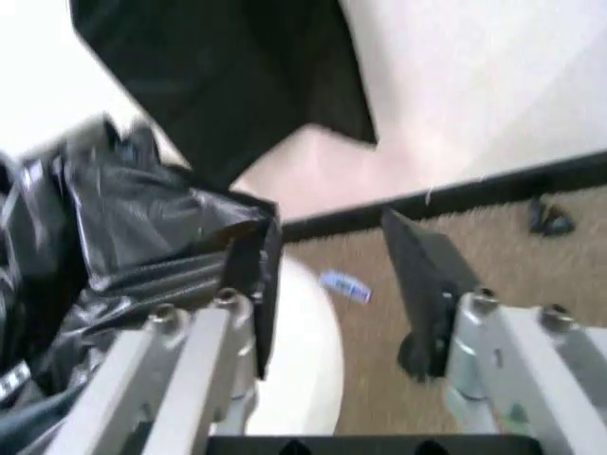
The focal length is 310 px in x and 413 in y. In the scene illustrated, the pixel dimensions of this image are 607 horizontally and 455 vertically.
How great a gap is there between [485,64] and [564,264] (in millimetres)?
237

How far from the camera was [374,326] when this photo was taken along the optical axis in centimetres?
53.1

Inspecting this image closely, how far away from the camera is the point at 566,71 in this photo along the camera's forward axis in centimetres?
34.4

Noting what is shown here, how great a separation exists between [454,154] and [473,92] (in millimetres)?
79

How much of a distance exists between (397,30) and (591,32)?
0.634 feet

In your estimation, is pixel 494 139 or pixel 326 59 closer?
pixel 326 59

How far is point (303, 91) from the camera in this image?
38.2 centimetres

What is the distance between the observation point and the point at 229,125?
443mm

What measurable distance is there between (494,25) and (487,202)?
0.751 feet

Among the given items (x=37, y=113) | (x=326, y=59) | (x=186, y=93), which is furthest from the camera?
(x=37, y=113)

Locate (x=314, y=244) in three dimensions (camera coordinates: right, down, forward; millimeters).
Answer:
(31, 24, 645)

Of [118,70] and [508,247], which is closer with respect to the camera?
[118,70]

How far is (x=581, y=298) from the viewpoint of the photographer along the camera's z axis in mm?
388

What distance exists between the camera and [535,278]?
423 mm

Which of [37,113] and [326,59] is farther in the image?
[37,113]

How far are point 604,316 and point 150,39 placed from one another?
0.599 m

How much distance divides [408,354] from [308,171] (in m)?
0.273

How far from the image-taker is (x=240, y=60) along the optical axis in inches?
15.56

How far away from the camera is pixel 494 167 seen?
1.457ft

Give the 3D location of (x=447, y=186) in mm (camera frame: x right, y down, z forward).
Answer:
(232, -50, 484)

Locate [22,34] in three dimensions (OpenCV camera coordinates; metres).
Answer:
(-0.390, -0.204, 0.434)

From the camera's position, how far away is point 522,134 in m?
0.402

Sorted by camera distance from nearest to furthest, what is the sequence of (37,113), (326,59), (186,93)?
1. (326,59)
2. (186,93)
3. (37,113)
